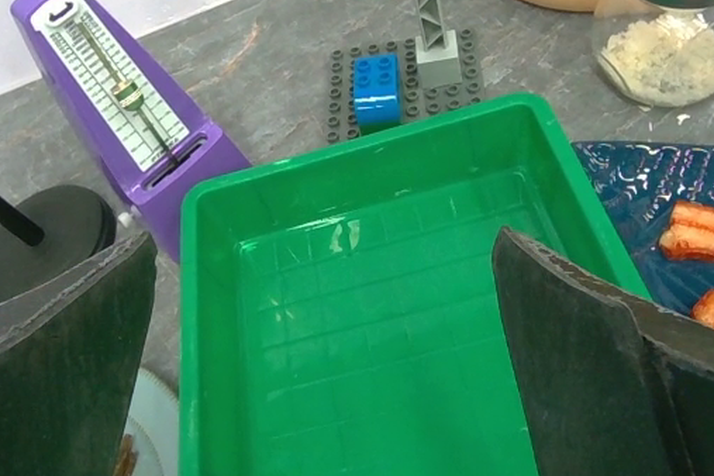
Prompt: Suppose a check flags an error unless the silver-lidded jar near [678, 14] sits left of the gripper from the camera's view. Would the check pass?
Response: No.

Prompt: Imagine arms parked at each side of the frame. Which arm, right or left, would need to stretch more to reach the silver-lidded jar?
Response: Left.

